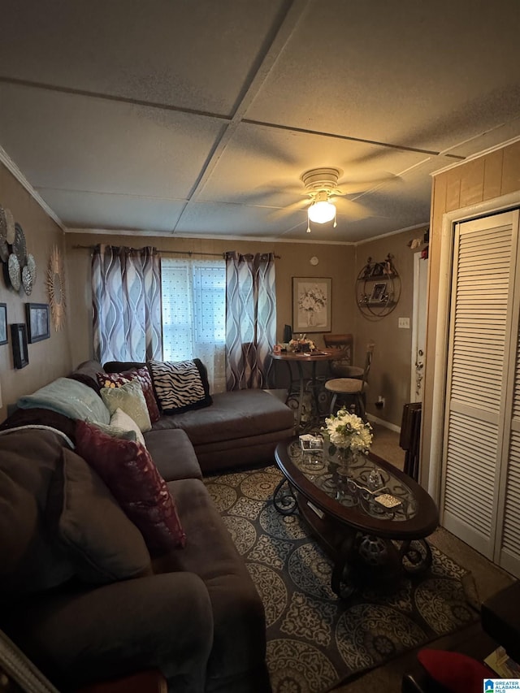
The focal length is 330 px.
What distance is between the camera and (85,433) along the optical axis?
1.40m

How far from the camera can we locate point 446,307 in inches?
83.3

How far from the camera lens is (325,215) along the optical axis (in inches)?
85.6

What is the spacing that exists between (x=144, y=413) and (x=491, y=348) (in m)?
2.37

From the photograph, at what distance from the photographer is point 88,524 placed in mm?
972

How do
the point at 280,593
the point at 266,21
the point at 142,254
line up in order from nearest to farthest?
the point at 266,21 → the point at 280,593 → the point at 142,254

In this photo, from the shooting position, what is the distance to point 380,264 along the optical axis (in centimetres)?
398

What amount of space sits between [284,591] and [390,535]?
70 centimetres

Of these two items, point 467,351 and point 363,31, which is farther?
point 467,351

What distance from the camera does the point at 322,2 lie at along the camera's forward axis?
3.02 ft

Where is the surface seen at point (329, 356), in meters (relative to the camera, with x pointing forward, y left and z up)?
(3.74, -0.78, -0.11)

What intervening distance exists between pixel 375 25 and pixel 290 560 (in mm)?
2389

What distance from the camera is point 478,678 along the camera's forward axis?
33.2 inches

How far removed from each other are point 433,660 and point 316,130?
1996mm

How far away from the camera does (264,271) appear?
4027 mm

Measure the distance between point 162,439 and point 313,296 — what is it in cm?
272

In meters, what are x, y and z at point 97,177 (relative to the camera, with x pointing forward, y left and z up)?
(2.12, 1.03, 1.07)

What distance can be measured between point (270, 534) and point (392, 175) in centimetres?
243

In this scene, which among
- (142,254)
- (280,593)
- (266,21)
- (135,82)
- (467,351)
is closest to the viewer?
(266,21)

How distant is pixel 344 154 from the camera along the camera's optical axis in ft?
6.01

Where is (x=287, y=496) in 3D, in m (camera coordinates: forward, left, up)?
(2.55, -0.21, -1.15)

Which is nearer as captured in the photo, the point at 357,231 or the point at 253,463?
the point at 253,463

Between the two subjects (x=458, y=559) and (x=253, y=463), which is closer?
(x=458, y=559)
